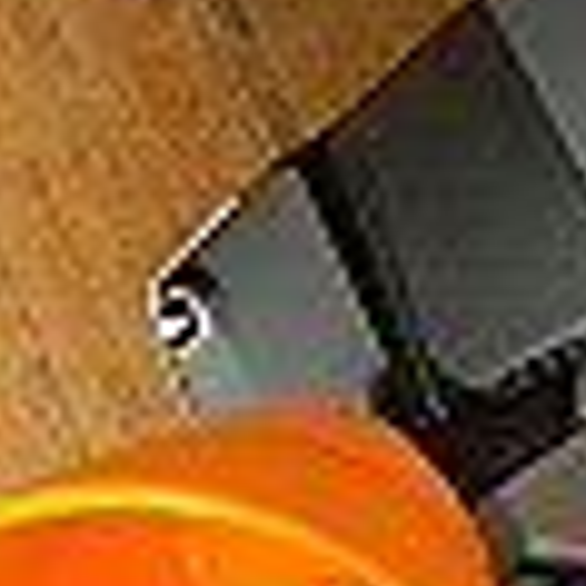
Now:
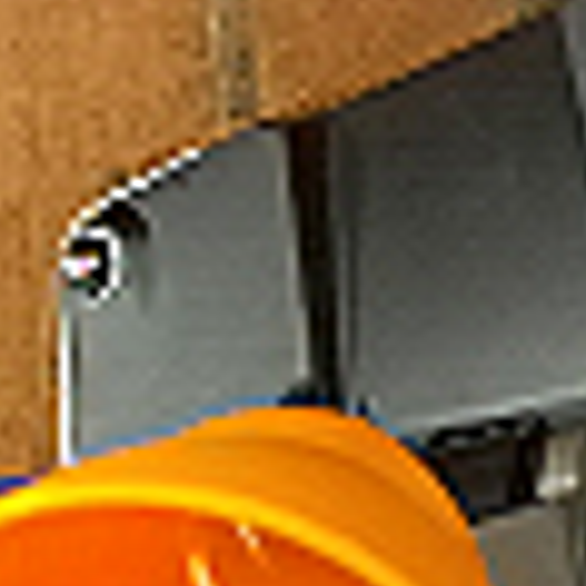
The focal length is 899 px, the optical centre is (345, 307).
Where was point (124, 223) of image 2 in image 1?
[196, 281]
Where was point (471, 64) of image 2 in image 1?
[426, 62]
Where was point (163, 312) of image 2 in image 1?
[248, 340]
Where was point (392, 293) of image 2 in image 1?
[429, 271]
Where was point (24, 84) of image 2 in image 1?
[59, 164]
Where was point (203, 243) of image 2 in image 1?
[262, 277]
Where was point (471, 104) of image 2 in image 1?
[443, 93]
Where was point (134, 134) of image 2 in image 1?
[167, 178]
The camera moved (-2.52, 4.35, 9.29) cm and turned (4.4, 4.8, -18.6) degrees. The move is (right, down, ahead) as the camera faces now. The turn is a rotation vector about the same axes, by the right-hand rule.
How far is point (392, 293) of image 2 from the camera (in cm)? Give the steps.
In image 1: (429, 271)
Lens distortion: small
Without the rotation = (429, 271) rotated by (-4.4, -4.8, 18.6) degrees = (351, 355)
Parallax in y = 355 - 293 = 62 px
Pixels from centre = 355 - 307 = 48 px
Depth = (focal length * move down - pixels from centre * move ahead) / parallax = (899 * 4.35 - 48 * 9.29) / 62 = (3910.65 - 445.92) / 62 = 3464.73 / 62 = 55.9 cm
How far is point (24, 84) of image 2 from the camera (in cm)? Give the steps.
In image 1: (59, 164)
Lens distortion: small
Without the rotation = (59, 164) rotated by (-4.4, -4.8, 18.6) degrees = (30, 133)
Parallax in y = 133 - 84 = 49 px
Pixels from centre = 133 - 307 = -174 px
Depth = (focal length * move down - pixels from centre * move ahead) / parallax = (899 * 4.35 - (-174) * 9.29) / 49 = (3910.65 - (-1616.46)) / 49 = 5527.11 / 49 = 112.8 cm
